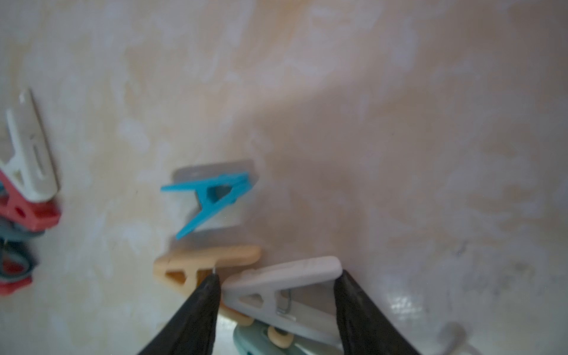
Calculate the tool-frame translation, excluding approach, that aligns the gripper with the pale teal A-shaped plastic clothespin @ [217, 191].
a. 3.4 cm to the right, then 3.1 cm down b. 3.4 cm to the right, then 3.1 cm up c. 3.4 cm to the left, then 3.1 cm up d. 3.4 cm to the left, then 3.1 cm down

c

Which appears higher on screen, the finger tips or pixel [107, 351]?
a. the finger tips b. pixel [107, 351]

a

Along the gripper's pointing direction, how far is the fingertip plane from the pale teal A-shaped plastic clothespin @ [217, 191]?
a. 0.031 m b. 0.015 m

a

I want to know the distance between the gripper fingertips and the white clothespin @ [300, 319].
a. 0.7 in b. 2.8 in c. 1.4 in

a

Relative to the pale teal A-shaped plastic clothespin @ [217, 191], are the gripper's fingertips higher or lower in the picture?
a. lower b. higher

a

